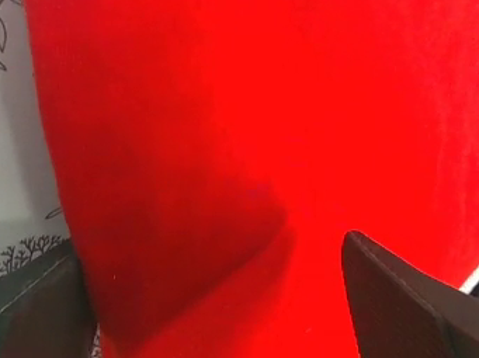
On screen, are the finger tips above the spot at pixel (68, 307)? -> yes
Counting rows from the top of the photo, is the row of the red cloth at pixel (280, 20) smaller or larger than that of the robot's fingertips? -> smaller
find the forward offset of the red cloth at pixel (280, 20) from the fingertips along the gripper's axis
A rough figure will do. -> 0.04 m
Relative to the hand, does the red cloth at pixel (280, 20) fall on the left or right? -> right
